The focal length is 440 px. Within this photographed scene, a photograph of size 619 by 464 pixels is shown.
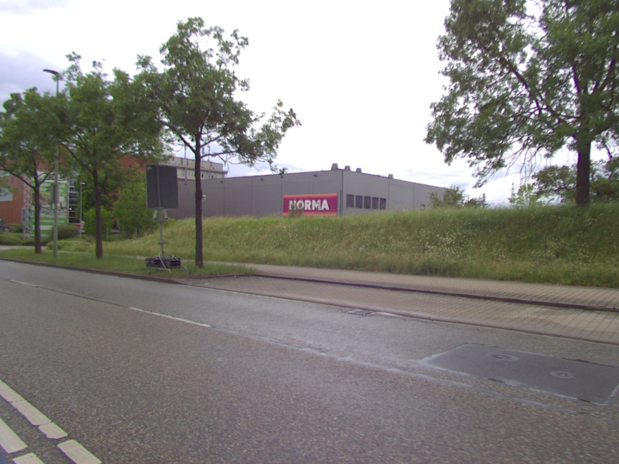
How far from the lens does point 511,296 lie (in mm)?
10036

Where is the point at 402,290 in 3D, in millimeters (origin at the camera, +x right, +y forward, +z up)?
(2471, 11639, -1491)

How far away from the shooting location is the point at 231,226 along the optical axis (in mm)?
30774

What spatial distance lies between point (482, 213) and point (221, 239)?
651 inches

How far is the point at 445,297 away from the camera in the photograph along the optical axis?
10660 millimetres

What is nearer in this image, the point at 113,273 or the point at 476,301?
the point at 476,301

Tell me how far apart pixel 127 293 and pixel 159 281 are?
251cm

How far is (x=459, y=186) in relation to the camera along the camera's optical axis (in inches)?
2035

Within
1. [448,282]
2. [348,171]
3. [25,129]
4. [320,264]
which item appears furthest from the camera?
[348,171]

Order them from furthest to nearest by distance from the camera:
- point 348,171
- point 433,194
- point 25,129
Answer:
point 348,171, point 433,194, point 25,129

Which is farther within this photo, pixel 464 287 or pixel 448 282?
pixel 448 282

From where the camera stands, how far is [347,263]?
17049mm

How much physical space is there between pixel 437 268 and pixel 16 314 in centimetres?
1120

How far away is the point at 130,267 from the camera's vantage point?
19.8 m

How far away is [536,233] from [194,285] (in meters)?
12.2

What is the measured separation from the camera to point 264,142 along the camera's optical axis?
46.7 ft

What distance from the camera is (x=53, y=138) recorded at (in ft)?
74.0

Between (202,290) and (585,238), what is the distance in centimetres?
1243

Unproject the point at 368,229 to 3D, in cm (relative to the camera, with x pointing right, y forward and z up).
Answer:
(298, 2211, 12)

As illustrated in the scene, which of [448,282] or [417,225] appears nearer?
[448,282]

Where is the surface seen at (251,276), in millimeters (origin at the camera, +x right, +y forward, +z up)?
(-2031, 15752, -1525)

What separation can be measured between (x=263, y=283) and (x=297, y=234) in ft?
33.9

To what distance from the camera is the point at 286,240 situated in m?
24.0
